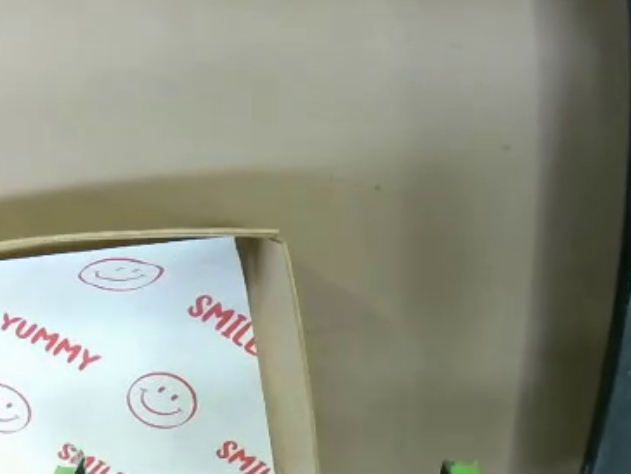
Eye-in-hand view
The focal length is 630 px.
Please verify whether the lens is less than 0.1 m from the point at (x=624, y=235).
no

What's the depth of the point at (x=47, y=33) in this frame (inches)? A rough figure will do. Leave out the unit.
5

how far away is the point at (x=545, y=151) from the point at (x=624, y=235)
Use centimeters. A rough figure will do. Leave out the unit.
3

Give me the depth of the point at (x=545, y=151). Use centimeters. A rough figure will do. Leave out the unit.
14

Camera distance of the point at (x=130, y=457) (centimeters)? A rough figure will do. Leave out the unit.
16

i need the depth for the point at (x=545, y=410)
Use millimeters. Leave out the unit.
161

